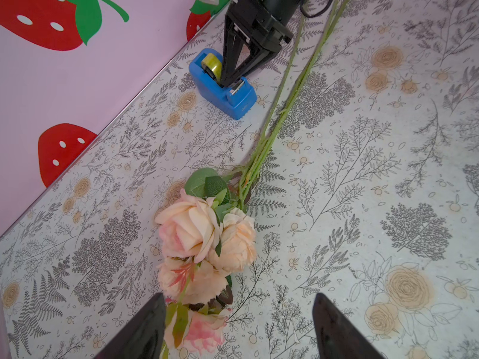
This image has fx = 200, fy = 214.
Operator: If a hook dragged the leaf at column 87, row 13 horizontally until it lined up with the picture's centre, would it move right or left?
Robot: right
Operator: If the yellowish tape roll's image x-coordinate (increasing rightward) were mistakenly reported using the leaf's, would the value be too small or too large?
Robot: too small
Operator: Swiping the yellowish tape roll away from the gripper: left or right, from the camera's view?
Robot: left
